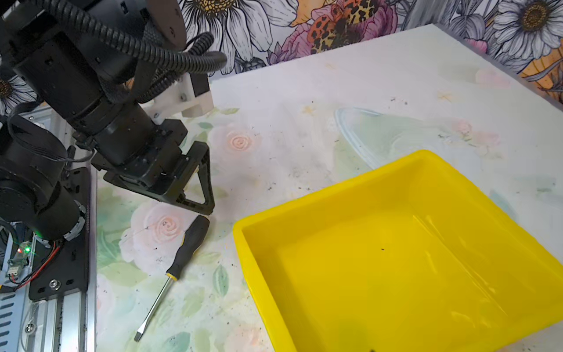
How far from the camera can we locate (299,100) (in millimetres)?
558

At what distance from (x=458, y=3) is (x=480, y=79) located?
0.708 feet

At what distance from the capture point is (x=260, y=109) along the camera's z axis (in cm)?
53.9

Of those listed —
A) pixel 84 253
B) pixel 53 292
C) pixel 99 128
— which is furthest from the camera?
pixel 84 253

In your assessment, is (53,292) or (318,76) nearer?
(53,292)

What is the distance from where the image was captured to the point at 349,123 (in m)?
0.520

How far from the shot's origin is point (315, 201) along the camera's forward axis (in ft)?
1.073

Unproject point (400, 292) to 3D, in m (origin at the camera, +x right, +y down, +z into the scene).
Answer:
(0.123, 0.118, 0.338)

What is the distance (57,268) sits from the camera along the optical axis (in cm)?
31.2

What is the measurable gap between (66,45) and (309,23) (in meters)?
0.573

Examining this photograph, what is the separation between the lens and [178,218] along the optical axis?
15.01 inches

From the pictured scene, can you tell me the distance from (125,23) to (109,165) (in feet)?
0.429

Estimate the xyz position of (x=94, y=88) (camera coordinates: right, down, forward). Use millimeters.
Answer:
(-145, -64, 211)

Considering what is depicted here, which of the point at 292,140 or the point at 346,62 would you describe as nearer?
the point at 292,140

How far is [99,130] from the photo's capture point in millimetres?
226

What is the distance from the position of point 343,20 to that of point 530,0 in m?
0.293

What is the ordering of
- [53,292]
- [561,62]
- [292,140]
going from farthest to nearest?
[561,62], [292,140], [53,292]

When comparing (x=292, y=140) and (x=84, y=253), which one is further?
(x=292, y=140)

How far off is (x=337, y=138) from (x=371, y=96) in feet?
0.401

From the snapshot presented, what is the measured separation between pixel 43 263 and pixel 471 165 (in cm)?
58.5

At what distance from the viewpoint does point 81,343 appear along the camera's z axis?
27.1 cm

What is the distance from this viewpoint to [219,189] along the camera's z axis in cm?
41.8

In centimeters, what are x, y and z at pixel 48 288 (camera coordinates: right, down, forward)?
(-28.2, 12.6, 29.5)
